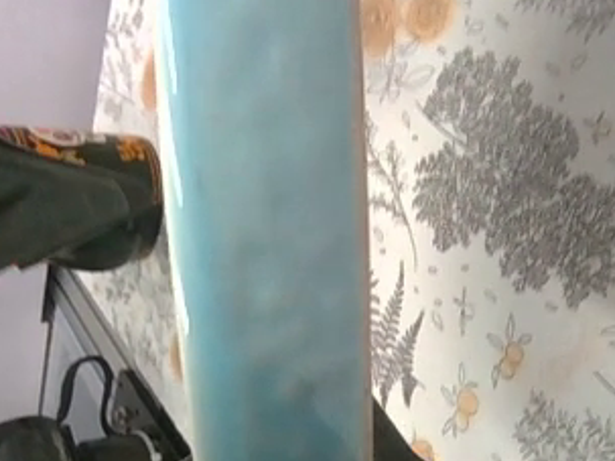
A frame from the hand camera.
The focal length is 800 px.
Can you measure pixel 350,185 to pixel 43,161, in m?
approx. 0.259 m

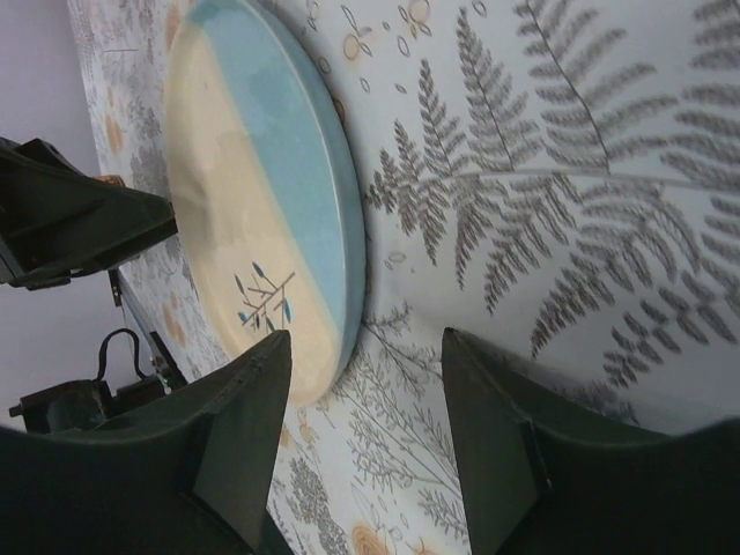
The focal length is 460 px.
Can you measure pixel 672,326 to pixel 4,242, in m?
approx. 0.282 m

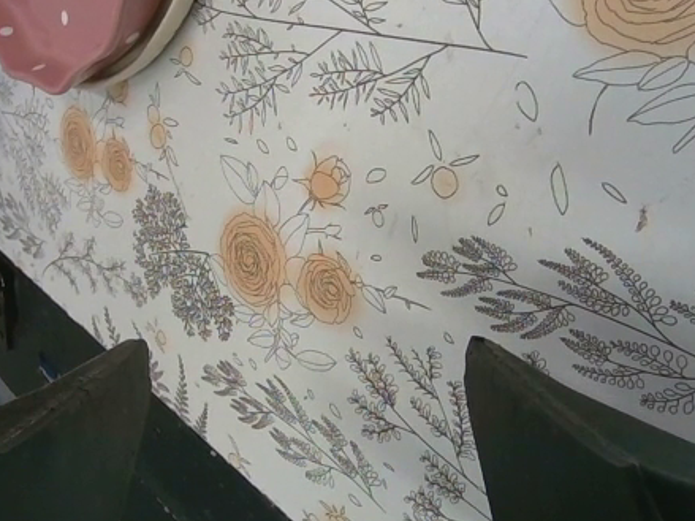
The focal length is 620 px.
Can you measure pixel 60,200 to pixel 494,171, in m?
approx. 0.278 m

